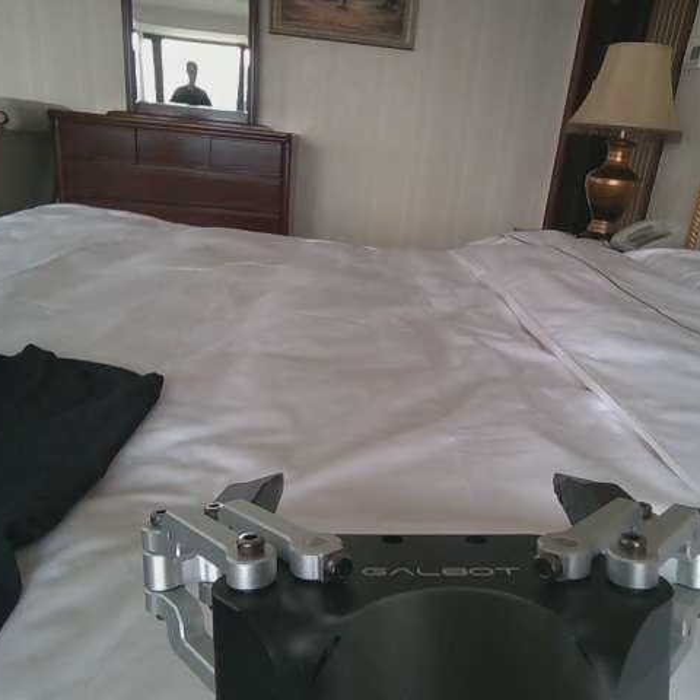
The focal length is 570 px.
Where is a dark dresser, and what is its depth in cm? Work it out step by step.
Position in the image: (184, 171)
Endpoints: (57, 157), (289, 182)
Apparent size = √((289 - 57)² + (182 - 157)²) = 233 px
True size ≈ 114.5 cm
Depth = focal length · true size / apparent size = 570 · 114.5 / 233 = 280.1 cm
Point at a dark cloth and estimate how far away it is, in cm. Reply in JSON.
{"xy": [31, 426], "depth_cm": 51.1}
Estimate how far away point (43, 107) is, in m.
2.721
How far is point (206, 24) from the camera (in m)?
3.052
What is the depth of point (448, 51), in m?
3.251
